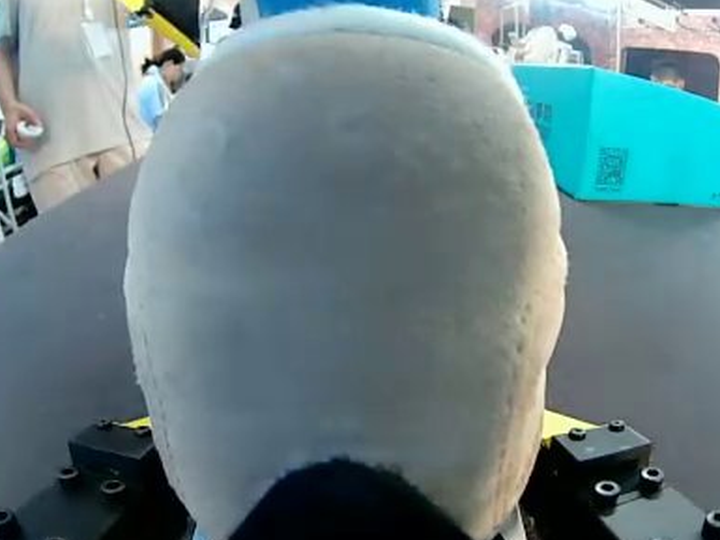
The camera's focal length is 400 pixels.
Estimate how far from the lens point column 610, row 47 is.
Answer: Around 390.4 centimetres.
Is distance camera to point column 612, row 213 smaller than 80 centimetres?
Answer: Yes.
depth of point column 150, row 307
Answer: Around 5.1 centimetres.
Range to point column 100, row 385?
Answer: Around 14.7 centimetres.
